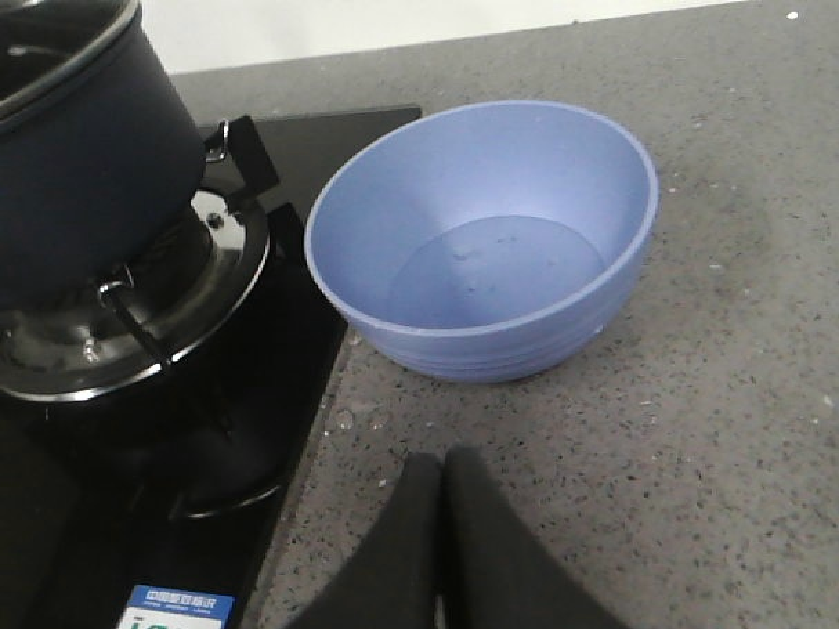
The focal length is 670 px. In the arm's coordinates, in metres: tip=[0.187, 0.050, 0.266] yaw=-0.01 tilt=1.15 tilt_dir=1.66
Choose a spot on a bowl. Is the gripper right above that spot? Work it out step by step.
Bowl: at (484, 242)
Where the gripper would land: below the picture
Error right in the picture ≈ -0.005 m
Error up in the picture ≈ 0.220 m
Picture right, in the arm's axes = (cos(yaw), sin(yaw)) = (cos(-0.01), sin(-0.01)) = (1.000, -0.010)
Picture up, in the arm's axes = (-sin(yaw), cos(yaw)) = (0.010, 1.000)
Move = error right × picture right + error up × picture up = -0.005 × (1.000, -0.010) + 0.220 × (0.010, 1.000) = (-0.003, 0.220) m
New position = tip + move = (0.187, 0.050) + (-0.003, 0.220) = (0.184, 0.270) m
Distance to move = √((-0.003)² + 0.220²) = 0.220 m
Lined up (within 0.02 m)? 0.220 ≥ 0.02, so no
